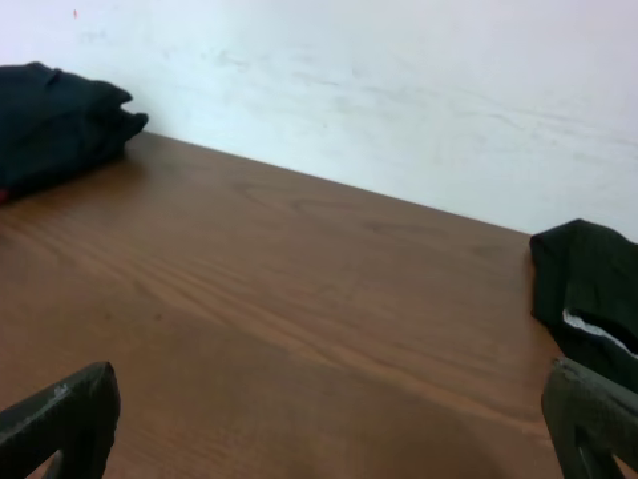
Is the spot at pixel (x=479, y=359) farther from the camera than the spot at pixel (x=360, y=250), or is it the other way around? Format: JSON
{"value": "spot at pixel (x=360, y=250)"}
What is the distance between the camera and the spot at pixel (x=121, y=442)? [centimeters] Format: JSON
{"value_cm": 26.1}
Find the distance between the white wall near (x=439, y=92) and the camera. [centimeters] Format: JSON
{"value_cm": 54.6}
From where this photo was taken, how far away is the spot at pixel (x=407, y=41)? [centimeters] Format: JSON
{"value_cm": 53.4}
